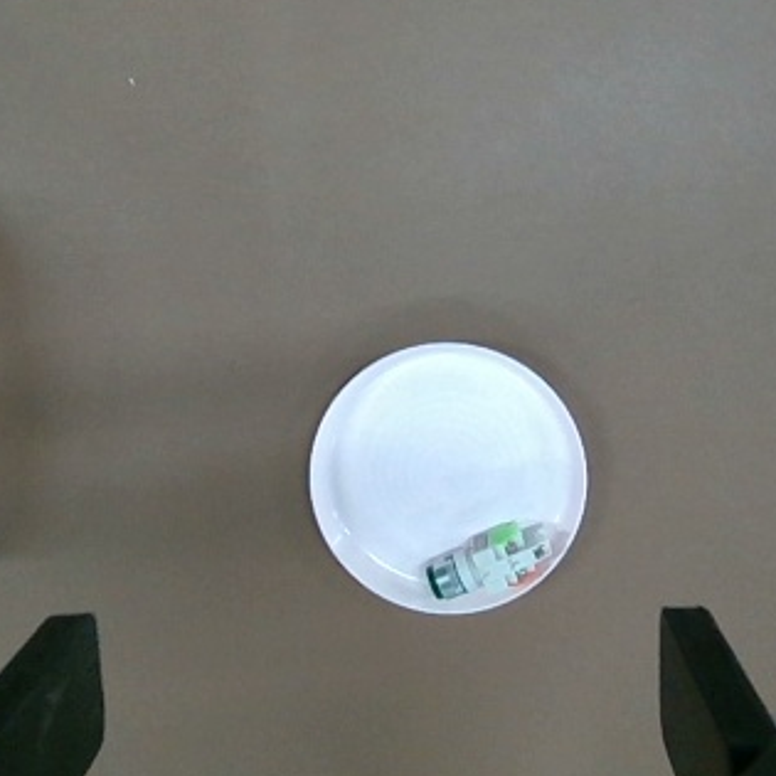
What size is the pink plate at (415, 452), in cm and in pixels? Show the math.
Real size ≈ 18.6 cm
Edges: (309, 479), (587, 479)
Size in the image = 587 − 309 = 278 px
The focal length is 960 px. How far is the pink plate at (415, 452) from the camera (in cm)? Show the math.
Distance from the camera = focal length × real size / size in the image = 960 × 18.6 / 278 = 64.2 cm
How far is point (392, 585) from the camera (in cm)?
64.4
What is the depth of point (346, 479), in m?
0.65
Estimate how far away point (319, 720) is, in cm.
66.5
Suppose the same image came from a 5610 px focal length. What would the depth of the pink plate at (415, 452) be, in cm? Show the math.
Distance from the camera = focal length × real size / size in the image = 5610 × 18.6 / 278 = 375.3 cm
